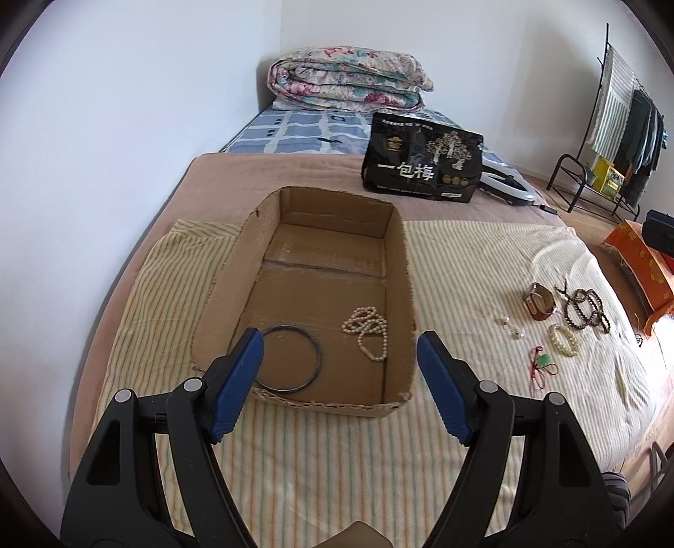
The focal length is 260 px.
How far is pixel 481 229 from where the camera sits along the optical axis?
1.385 ft

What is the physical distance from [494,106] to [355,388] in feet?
6.555

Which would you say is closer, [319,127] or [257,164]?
[257,164]

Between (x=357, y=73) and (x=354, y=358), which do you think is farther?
(x=357, y=73)

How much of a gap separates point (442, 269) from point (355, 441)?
249 mm

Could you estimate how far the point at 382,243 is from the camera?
14.17 inches

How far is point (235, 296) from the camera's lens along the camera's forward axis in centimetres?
24.9

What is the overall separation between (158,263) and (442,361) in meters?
0.363

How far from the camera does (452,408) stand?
70 mm

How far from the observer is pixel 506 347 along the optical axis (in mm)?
257

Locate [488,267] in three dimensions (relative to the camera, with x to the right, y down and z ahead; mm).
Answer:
(232, 3, 354)

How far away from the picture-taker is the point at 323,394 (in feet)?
0.701

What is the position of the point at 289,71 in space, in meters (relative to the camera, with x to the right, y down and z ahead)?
(-0.209, -0.839, 0.880)

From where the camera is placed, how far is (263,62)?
2.889 ft

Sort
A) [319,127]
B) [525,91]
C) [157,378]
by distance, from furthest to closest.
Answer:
[525,91]
[319,127]
[157,378]

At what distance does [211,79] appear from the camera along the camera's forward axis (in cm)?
49.4

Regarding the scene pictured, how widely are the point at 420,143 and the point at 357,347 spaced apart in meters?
0.378
